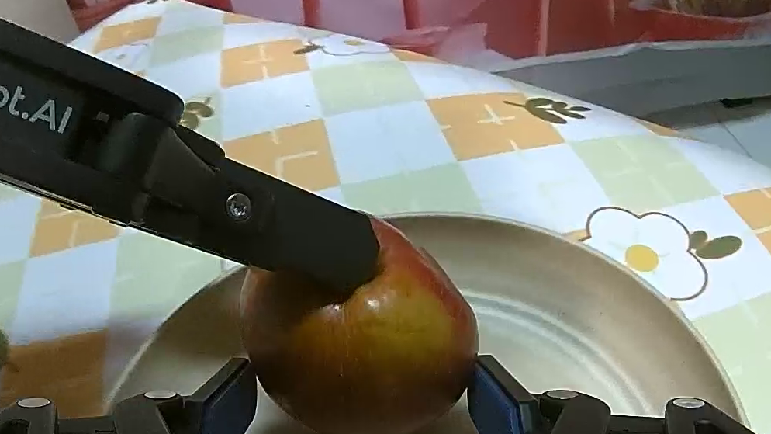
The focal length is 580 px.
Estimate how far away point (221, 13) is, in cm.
44.9
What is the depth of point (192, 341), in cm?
19.2
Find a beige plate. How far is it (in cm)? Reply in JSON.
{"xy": [567, 317], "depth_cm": 18.4}
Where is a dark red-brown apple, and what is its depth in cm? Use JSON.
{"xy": [378, 362], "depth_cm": 12.2}
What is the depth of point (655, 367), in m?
0.162
